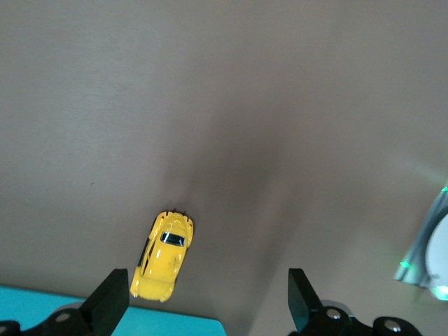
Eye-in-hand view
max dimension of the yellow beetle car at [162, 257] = 10 cm
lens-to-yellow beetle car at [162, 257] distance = 29 cm
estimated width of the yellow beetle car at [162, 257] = 5 cm
